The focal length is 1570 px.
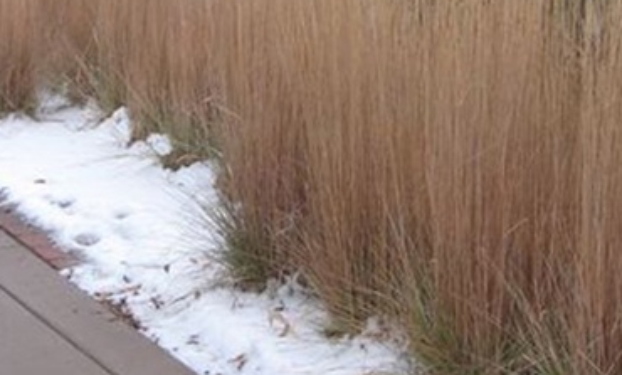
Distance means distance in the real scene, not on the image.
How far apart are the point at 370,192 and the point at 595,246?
132 cm

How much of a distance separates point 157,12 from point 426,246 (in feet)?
13.0

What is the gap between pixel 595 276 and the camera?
4.06m

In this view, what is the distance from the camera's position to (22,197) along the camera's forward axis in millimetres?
7654

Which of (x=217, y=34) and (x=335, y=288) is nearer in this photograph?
(x=335, y=288)

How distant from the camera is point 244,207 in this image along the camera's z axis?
5948 mm

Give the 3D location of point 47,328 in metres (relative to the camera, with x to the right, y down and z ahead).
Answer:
(-0.96, 0.51, 5.72)

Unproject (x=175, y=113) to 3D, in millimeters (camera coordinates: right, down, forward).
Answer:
(-685, -374, 7938)

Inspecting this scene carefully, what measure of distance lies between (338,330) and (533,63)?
43.7 inches

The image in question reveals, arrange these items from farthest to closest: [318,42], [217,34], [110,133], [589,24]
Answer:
[110,133]
[217,34]
[318,42]
[589,24]

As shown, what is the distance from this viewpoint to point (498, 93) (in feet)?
15.7

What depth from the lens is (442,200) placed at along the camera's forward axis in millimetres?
4737

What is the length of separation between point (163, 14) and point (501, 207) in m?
4.24

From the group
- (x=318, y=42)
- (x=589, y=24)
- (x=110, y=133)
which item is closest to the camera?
(x=589, y=24)

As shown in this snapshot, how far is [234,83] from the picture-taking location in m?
6.61

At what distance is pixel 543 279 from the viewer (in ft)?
15.0

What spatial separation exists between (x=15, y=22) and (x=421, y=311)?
5.54 metres

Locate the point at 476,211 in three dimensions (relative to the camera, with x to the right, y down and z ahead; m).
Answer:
(0.49, 0.07, 4.66)

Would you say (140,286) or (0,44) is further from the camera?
(0,44)

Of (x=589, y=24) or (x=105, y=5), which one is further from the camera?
(x=105, y=5)

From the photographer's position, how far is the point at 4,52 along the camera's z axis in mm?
9587

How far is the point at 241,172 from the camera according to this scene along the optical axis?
601 cm

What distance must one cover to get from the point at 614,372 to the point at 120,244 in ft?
10.2
